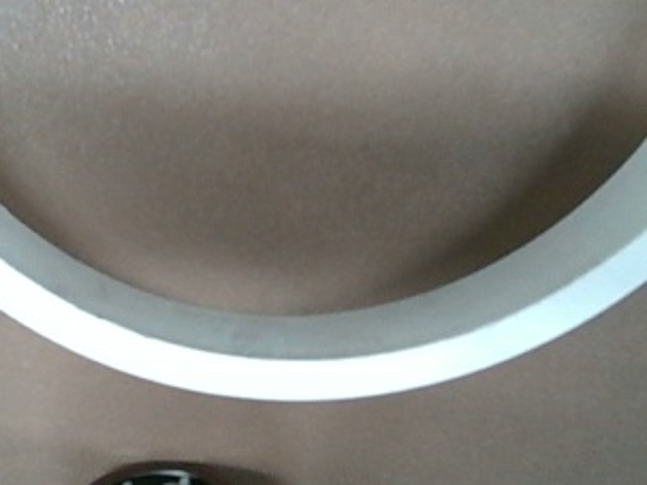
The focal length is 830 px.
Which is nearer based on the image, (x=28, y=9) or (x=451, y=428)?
(x=28, y=9)

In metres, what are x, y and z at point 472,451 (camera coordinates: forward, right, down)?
(0.159, 0.028, 0.040)

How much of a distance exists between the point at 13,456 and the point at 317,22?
0.099m

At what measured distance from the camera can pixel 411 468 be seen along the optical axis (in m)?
0.159

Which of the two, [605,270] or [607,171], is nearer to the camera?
[605,270]

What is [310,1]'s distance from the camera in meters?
0.141

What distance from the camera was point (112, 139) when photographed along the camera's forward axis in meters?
0.143

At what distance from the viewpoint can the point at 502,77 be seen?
0.146m

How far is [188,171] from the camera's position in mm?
145

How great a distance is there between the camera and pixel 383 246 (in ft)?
0.493

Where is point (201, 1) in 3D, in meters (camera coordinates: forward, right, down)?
(0.140, -0.021, -0.041)

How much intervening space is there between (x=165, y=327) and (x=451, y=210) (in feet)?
0.178

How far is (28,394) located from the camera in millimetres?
151

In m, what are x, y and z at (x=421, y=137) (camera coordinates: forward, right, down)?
(0.147, 0.016, -0.018)

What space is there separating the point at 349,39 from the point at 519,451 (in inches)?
3.25

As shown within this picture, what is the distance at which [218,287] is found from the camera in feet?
0.492

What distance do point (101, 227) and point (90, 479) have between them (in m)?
0.050

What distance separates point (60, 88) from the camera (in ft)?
0.462

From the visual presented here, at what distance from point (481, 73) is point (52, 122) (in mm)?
74
